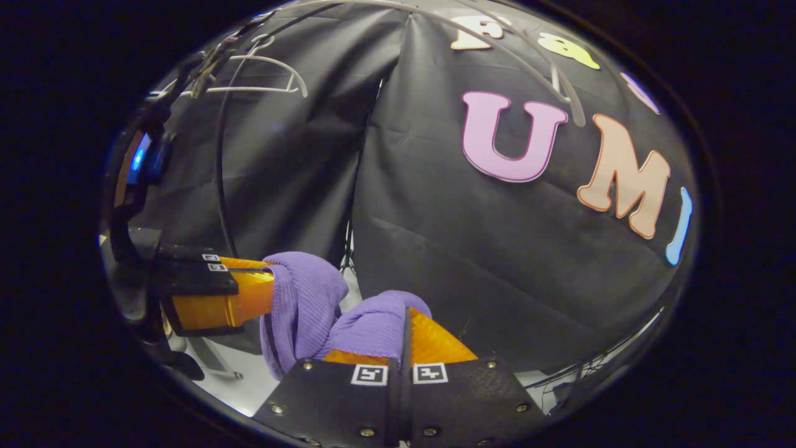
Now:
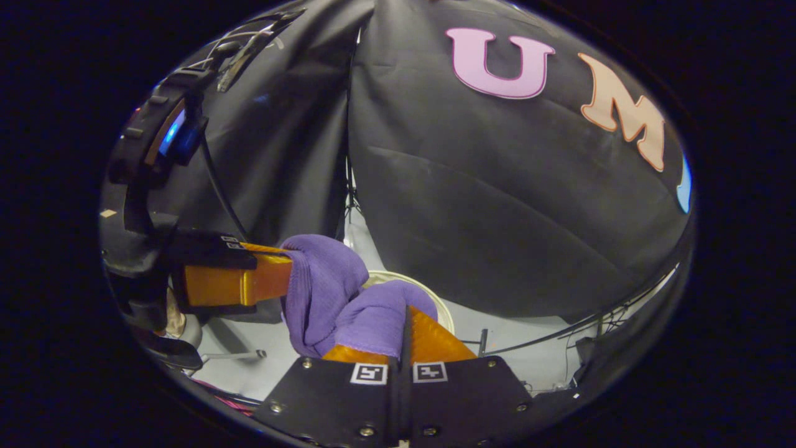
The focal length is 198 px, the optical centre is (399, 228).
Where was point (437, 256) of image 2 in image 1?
hidden
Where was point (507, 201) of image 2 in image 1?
[493, 280]
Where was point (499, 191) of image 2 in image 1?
[487, 271]
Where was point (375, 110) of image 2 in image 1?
[383, 180]
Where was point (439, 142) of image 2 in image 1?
[437, 221]
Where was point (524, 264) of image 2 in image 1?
[504, 335]
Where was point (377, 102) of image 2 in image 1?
[385, 172]
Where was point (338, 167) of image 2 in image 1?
[340, 229]
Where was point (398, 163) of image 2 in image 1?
[396, 236]
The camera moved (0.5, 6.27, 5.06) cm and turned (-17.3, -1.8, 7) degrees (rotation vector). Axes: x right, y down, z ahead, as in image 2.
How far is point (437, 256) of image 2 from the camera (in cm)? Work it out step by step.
Match in image 1: hidden, so can't triangulate
Estimated depth ≈ 76.4 cm
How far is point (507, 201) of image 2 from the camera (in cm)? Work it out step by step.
Match in image 1: (493, 280)
Lens distortion: too large to triangulate
Estimated depth ≈ 49.3 cm
